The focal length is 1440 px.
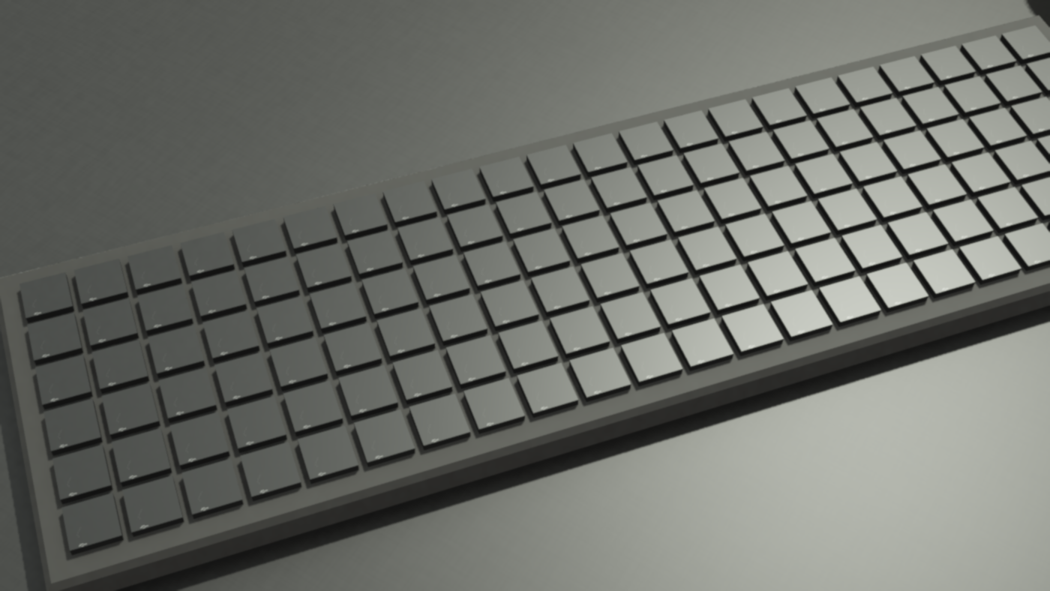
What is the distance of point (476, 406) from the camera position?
477mm

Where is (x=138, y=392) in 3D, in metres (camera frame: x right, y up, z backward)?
(-0.129, -0.032, -0.479)

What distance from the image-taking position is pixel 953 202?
54.0cm

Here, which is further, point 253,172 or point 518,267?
point 253,172

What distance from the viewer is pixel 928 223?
20.86 inches

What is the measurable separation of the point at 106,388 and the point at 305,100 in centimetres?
16.2

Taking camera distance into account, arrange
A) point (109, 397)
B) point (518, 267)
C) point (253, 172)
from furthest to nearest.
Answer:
1. point (253, 172)
2. point (518, 267)
3. point (109, 397)

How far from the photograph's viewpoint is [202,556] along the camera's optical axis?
454 millimetres

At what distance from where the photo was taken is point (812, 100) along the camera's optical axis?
1.866 ft

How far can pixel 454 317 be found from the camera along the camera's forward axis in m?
0.500

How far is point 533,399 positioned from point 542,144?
0.395 feet

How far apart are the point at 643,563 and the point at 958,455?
0.383 ft

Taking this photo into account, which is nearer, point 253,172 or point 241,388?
point 241,388

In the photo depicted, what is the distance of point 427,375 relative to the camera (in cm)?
48.5

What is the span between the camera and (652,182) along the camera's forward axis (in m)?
0.540

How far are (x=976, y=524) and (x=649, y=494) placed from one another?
0.352 feet

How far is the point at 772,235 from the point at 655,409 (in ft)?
0.284

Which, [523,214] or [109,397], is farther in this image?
[523,214]

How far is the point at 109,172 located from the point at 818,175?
0.274 m

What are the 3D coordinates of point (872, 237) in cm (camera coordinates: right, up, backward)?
(12.7, 2.1, -52.5)

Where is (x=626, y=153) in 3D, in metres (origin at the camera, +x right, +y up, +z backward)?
(0.039, 0.055, -0.554)

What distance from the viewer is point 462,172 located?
1.779ft

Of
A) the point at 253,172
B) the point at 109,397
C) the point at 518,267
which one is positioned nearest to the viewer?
the point at 109,397
